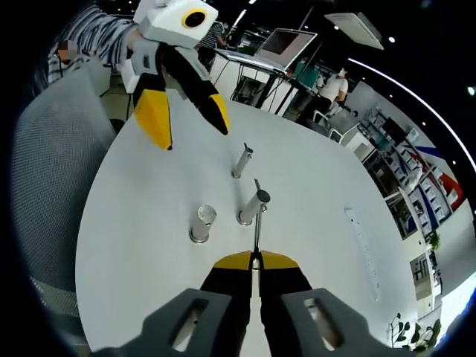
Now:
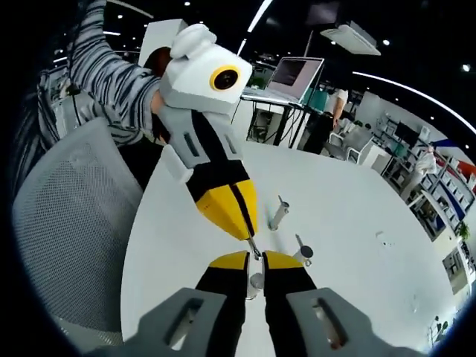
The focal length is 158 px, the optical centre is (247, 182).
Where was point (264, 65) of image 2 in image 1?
[260, 37]
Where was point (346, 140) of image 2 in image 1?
[331, 122]
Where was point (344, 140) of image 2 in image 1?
[329, 121]
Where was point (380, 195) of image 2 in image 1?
[355, 174]
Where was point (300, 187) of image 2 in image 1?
[271, 146]
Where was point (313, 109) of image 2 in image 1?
[301, 85]
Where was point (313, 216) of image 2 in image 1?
[281, 173]
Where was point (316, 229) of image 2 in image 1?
[282, 186]
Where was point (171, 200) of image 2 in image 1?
[140, 143]
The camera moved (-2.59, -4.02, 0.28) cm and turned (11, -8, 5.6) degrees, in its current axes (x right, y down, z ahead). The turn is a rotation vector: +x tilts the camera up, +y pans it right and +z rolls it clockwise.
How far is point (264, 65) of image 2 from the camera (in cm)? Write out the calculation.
Same point in image 1: (260, 37)
Lens distortion: too large to triangulate
Estimated depth ~ 395.9 cm
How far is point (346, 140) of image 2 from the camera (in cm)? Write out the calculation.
Same point in image 1: (331, 122)
Lens distortion: too large to triangulate
Estimated depth ~ 212.0 cm
